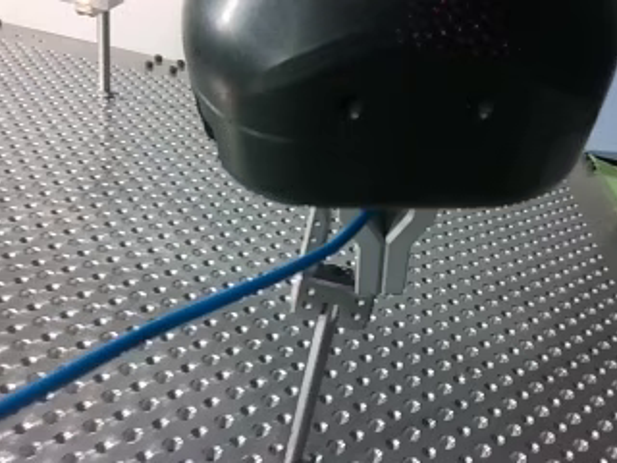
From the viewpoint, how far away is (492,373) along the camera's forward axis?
368 millimetres

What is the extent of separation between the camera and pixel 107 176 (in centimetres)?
50.0

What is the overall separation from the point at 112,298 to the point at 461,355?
0.226 metres

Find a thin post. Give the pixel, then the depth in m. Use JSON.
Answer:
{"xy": [313, 384], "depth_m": 0.251}

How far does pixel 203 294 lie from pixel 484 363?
191 mm

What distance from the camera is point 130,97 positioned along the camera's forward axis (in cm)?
64.9

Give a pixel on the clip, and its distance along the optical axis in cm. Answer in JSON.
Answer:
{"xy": [332, 296], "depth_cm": 21.7}

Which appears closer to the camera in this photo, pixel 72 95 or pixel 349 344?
pixel 349 344

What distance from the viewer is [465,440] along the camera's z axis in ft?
1.046

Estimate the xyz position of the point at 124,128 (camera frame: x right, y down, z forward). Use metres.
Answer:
(-0.178, -0.100, 0.582)

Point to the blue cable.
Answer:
(164, 326)

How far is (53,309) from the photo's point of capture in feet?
1.167

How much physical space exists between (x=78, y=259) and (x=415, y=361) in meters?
0.233

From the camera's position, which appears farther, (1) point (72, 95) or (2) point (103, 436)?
(1) point (72, 95)

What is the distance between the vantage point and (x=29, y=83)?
63.3cm

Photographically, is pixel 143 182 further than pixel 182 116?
No

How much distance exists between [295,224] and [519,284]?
0.614ft

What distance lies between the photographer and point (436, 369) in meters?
0.364

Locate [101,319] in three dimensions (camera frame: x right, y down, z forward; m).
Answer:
(-0.124, 0.053, 0.357)

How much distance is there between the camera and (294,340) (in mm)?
365
